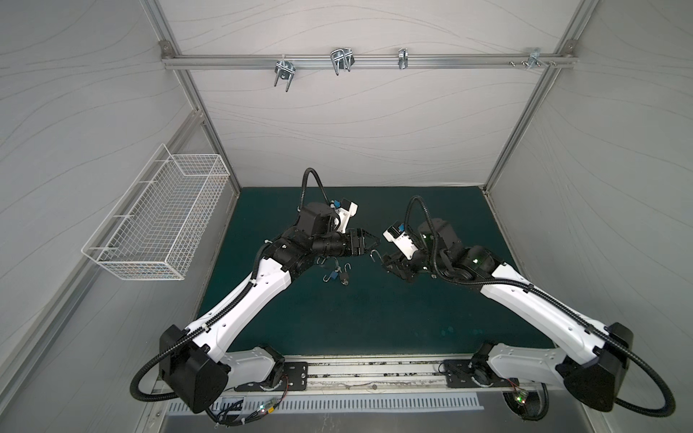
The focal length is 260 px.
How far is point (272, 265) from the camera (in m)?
0.507
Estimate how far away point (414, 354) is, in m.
0.795
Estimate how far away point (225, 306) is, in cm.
43.8
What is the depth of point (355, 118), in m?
1.003
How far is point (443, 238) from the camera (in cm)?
54.7
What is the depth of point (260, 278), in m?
0.486
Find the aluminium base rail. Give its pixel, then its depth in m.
(396, 375), 0.770 m
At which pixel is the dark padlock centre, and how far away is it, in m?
(344, 280), 0.942 m
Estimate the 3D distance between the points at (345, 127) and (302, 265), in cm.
66.6
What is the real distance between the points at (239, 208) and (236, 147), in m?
0.276
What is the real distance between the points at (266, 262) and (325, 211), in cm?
15.3
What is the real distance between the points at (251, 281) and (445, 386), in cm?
64.3
